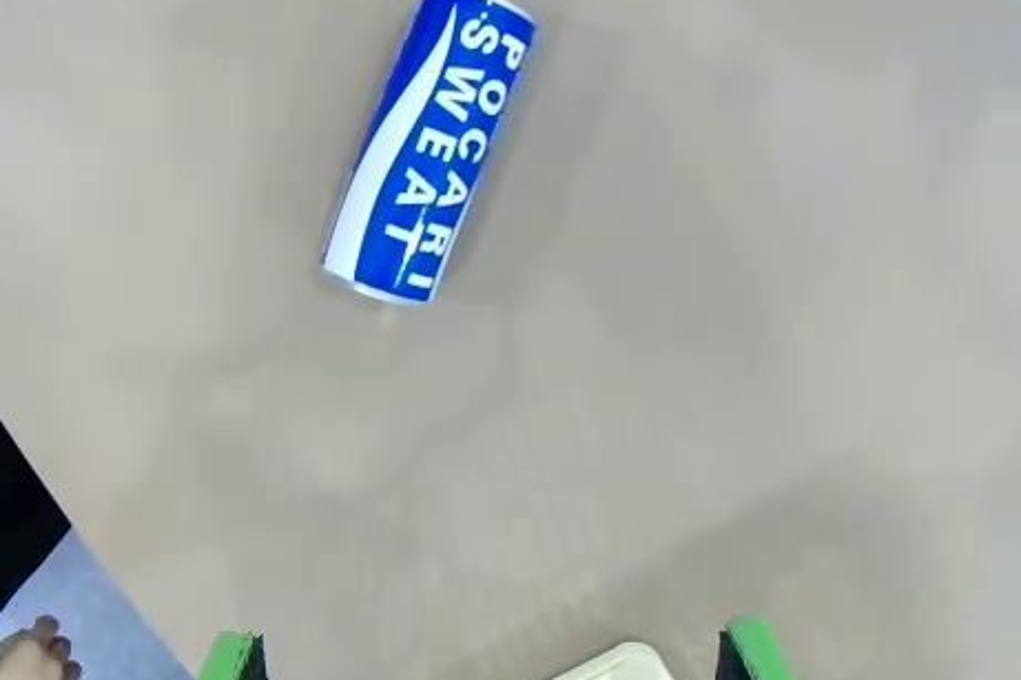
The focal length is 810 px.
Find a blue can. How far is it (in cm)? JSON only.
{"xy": [444, 100], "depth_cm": 30.0}
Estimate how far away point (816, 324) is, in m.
0.358
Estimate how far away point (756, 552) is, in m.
0.391
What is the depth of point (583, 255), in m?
0.359
